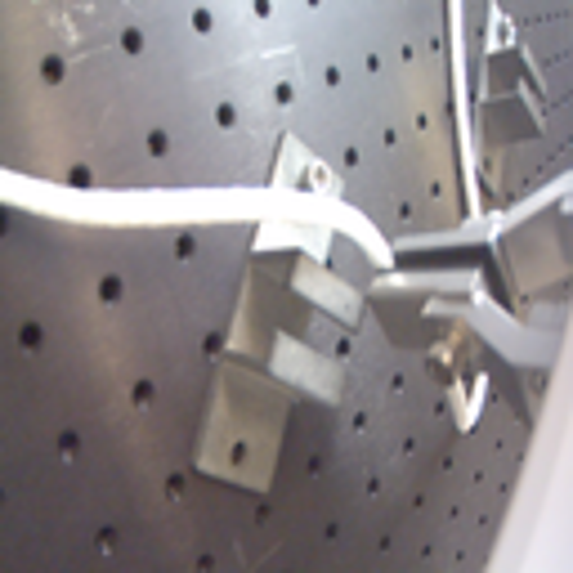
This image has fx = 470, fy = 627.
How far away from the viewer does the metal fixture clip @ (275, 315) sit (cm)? Depth: 14.9 cm.
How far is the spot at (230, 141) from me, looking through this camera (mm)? Approximately 143 mm.
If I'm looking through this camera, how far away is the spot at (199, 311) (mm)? The camera is 138 mm from the spot at (199, 311).
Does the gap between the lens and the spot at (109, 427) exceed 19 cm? no
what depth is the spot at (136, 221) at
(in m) About 0.110 m from the camera.
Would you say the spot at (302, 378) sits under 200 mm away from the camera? yes
